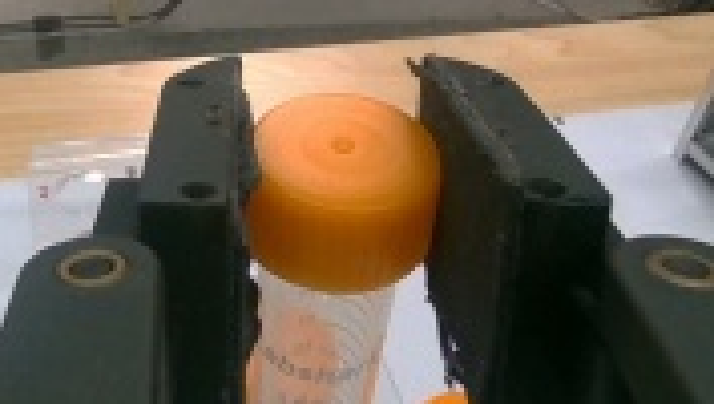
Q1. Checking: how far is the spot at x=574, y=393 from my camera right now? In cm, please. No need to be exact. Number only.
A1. 9

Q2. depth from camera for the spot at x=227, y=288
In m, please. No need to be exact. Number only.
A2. 0.08

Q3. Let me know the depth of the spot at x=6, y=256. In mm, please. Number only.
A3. 308

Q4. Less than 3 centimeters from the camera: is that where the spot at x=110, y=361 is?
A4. No.

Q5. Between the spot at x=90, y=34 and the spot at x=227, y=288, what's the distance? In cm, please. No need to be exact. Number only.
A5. 159

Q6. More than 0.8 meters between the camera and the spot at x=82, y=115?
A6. No.

